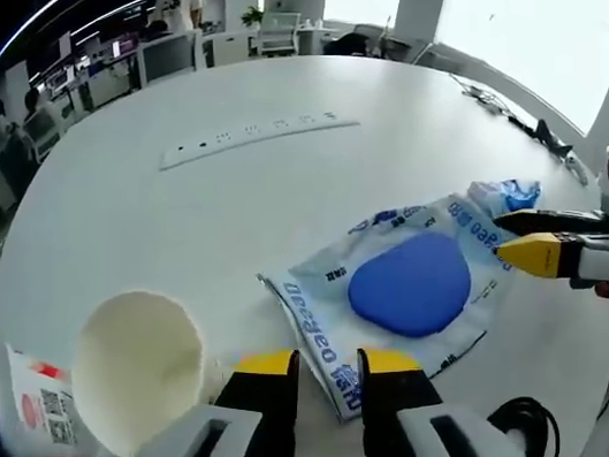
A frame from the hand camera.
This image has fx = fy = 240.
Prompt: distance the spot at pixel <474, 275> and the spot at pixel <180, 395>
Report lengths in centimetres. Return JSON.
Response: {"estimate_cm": 23.8}

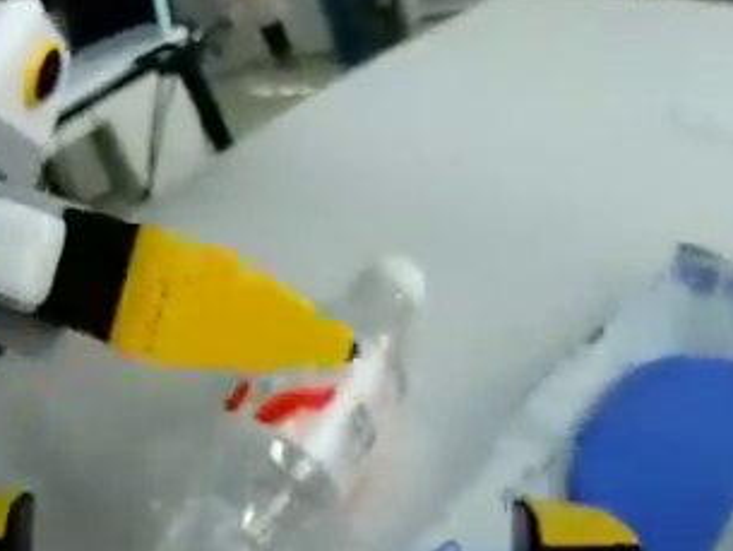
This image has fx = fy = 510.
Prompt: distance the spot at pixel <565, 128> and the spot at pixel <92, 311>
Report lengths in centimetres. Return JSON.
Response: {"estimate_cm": 40.5}

